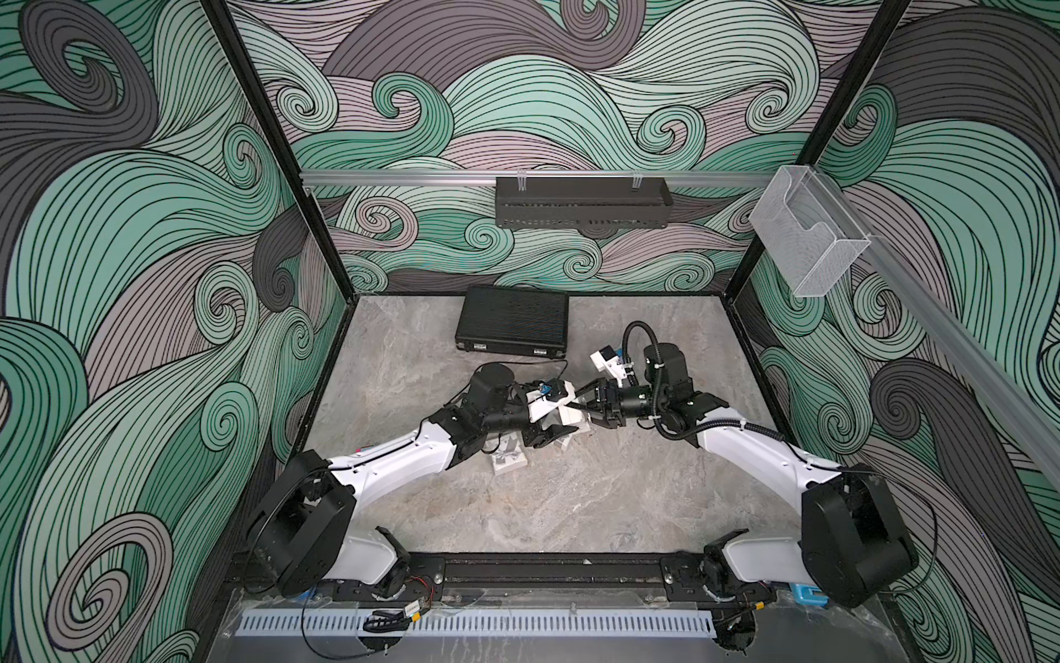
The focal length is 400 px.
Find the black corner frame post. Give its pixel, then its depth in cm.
(345, 290), 123.7 cm
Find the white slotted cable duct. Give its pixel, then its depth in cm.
(471, 624), 70.8 cm
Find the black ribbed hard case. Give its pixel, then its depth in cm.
(518, 320), 116.7 cm
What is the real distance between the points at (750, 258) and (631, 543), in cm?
83.9
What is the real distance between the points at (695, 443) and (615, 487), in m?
0.302
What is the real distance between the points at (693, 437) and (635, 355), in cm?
48.6
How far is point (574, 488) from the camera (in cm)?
86.2
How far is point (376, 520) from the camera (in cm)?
82.2
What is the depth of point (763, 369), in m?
1.123
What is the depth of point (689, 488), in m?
0.864
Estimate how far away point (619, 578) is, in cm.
76.1
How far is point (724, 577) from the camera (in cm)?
65.0
